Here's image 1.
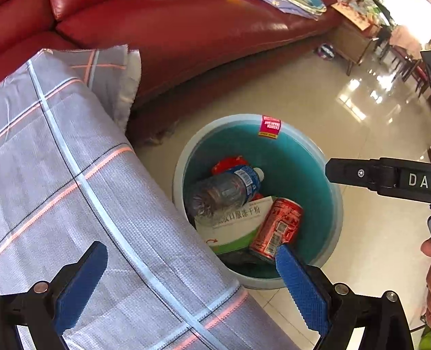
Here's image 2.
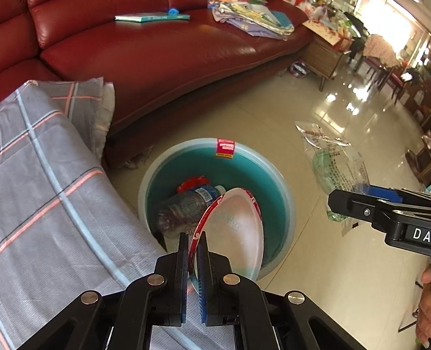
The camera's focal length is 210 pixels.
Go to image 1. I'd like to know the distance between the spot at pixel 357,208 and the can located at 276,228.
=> Roughly 761 millimeters.
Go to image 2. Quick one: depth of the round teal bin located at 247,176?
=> Roughly 385 millimeters from the viewpoint.
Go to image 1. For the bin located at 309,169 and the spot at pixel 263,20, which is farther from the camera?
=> The spot at pixel 263,20 sits farther back.
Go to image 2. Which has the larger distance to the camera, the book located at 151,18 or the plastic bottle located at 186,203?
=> The book, I'd say.
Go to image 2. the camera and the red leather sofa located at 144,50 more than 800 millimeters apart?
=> no
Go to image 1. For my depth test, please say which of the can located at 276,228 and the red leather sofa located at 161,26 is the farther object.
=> The red leather sofa lies farther out.
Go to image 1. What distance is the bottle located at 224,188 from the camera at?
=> That's 301 millimeters.
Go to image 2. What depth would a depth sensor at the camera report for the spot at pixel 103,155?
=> 546 millimeters from the camera.
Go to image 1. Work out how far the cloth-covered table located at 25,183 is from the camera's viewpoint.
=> I'd say 145 millimeters.
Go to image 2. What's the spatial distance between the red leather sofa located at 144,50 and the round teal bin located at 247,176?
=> Roughly 487 millimeters in a straight line.
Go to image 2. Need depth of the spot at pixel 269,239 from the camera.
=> Approximately 340 millimeters.
